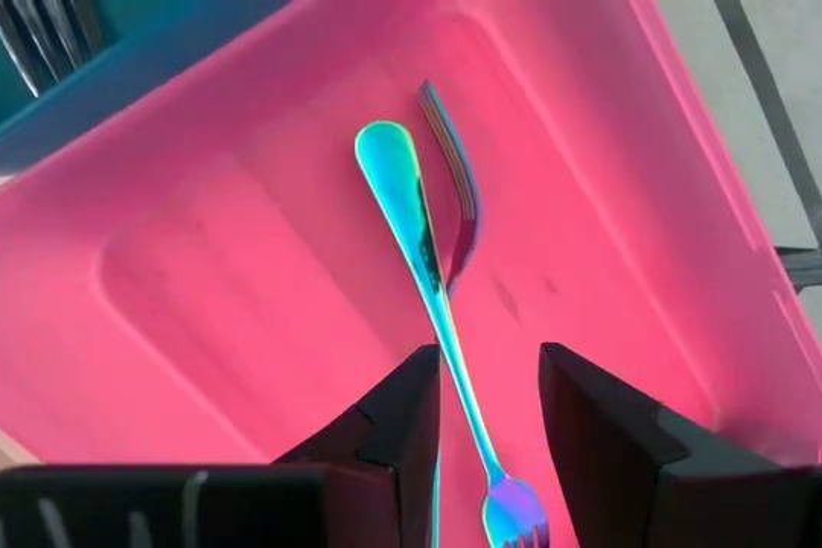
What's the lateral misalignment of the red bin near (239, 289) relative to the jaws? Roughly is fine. Left 8 centimetres.
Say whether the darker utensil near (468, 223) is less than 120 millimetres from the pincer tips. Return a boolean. True
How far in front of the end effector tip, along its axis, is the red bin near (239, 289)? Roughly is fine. 6 centimetres.
